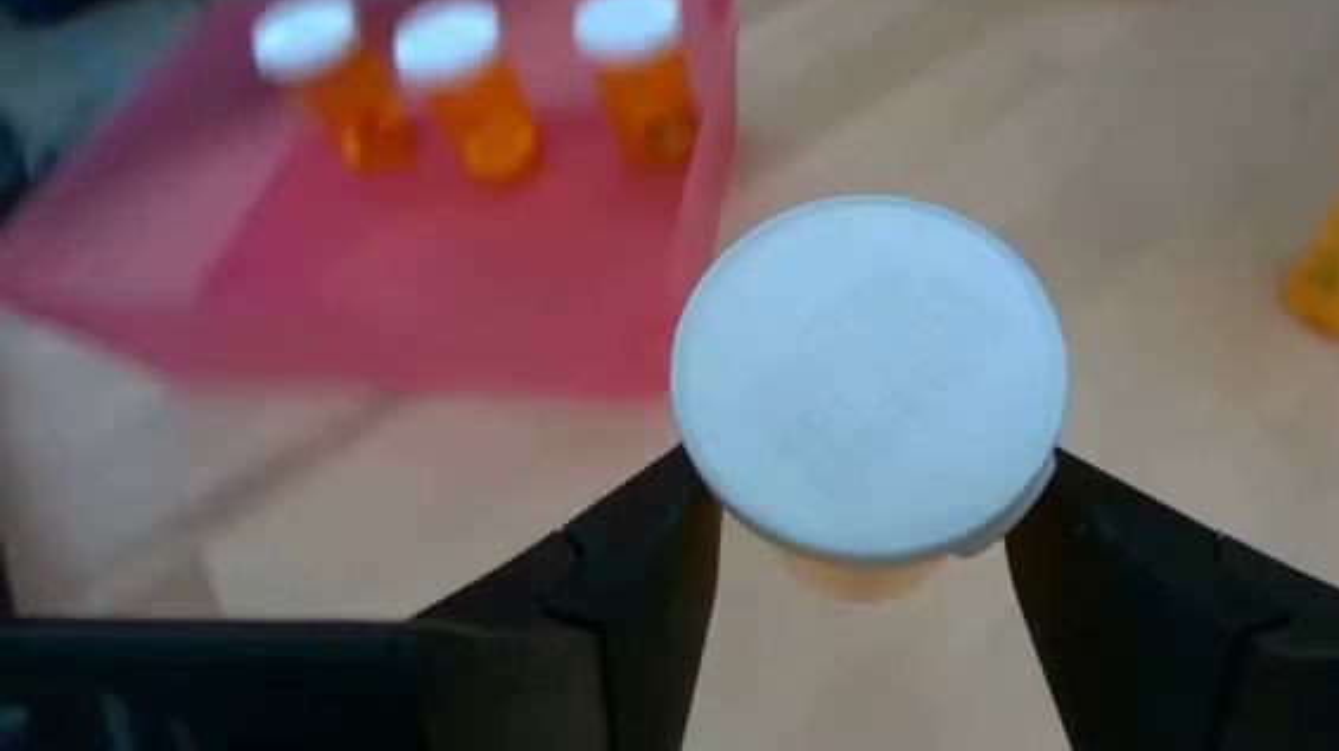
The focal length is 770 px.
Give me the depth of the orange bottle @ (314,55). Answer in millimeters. about 323 mm
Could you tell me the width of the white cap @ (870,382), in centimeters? about 4.0 cm
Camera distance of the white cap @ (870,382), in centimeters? about 7.9 cm
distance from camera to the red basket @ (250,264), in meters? about 0.339 m
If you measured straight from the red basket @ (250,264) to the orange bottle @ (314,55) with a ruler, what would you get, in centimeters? about 9.6 cm
